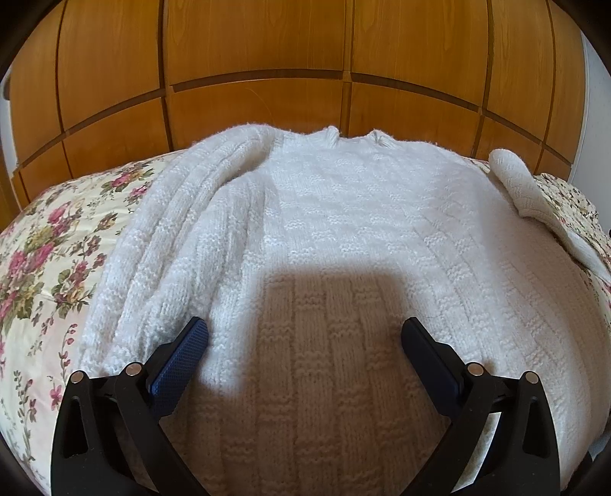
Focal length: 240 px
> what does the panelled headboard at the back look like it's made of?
Varnished wood
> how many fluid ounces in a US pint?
16 fluid ounces
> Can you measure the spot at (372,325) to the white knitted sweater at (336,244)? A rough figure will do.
6 cm
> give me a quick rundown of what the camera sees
A white knitted sweater is spread out on a bed with a floral cover, with a curved brown panelled headboard behind it. Two black gripper fingers reach in from the bottom, and a shadow falls across the lower middle of the knit.
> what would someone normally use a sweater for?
Wearing to keep warm
